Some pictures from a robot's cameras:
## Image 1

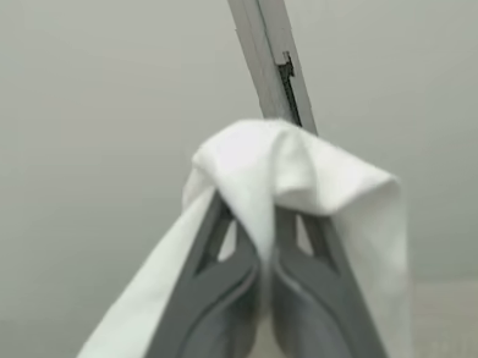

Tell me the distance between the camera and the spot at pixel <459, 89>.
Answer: 57.7 centimeters
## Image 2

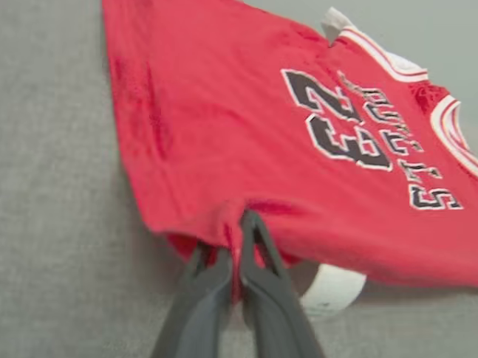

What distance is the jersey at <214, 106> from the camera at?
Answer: 20.9 centimeters
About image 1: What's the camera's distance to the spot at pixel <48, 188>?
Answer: 72.6 centimeters
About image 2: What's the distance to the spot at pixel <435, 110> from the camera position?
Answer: 42.8 centimeters
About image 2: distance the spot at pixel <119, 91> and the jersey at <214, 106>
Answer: 5.2 centimeters
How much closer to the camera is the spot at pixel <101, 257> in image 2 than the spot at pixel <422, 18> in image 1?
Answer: 40.9 centimeters
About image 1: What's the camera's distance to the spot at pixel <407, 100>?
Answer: 59.1 centimeters
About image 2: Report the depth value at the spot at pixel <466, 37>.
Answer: 84.5 centimeters
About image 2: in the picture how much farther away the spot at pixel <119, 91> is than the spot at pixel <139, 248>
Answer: 4.2 centimeters
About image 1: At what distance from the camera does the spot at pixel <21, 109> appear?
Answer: 67.7 centimeters
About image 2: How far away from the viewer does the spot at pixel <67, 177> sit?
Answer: 15.0 centimeters
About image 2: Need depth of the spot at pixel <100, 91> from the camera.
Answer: 18.7 centimeters
